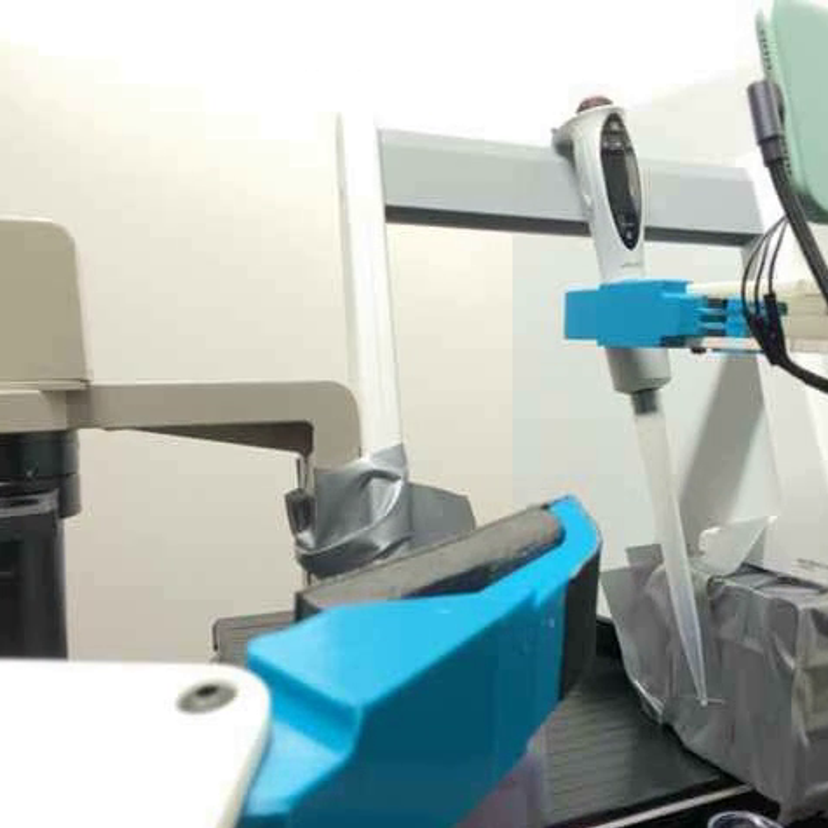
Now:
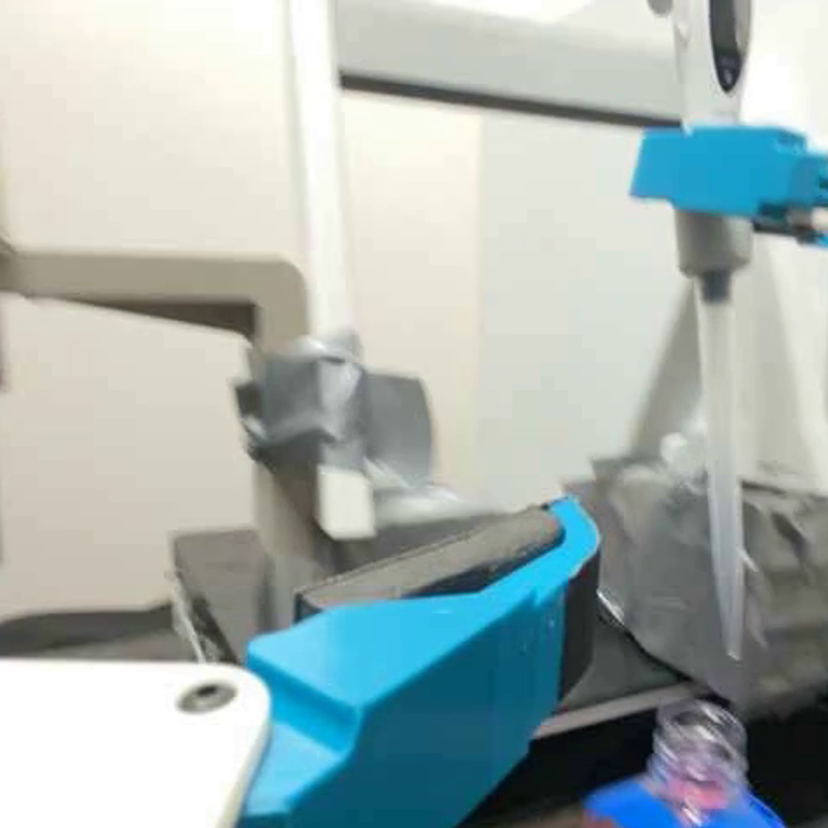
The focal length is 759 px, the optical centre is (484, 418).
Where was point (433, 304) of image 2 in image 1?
[469, 383]
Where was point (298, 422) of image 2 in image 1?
[345, 531]
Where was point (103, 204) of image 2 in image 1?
[159, 300]
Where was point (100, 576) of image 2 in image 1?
[147, 655]
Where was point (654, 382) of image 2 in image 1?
[688, 471]
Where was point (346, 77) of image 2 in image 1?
[390, 207]
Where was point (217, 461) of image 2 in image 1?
[260, 539]
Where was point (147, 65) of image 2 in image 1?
[201, 171]
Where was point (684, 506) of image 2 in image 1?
[719, 599]
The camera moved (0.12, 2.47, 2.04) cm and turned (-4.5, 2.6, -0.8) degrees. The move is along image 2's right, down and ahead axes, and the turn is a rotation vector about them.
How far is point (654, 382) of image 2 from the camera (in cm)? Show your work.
Same point in image 1: (688, 471)
Lens distortion: small
Corrected for the turn = (688, 471) rotated by (4.5, -2.6, 0.8) degrees = (651, 414)
Parallax in y = 414 - 382 = 32 px
Pixels from centre = 414 - 418 = -4 px
Depth = (focal length * move down - pixels from centre * move ahead) / parallax = (759 * 2.47 - (-4) * 2.04) / 32 = (1874.73 - (-8.16)) / 32 = 1882.89 / 32 = 58.8 cm
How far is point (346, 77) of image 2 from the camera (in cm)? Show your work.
Same point in image 1: (390, 207)
Lens distortion: small
Corrected for the turn = (390, 207) rotated by (4.5, -2.6, 0.8) degrees = (355, 138)
Parallax in y = 138 - 77 = 61 px
Pixels from centre = 138 - 418 = -280 px
Depth = (focal length * move down - pixels from centre * move ahead) / parallax = (759 * 2.47 - (-280) * 2.04) / 61 = (1874.73 - (-571.2)) / 61 = 2445.93 / 61 = 40.1 cm
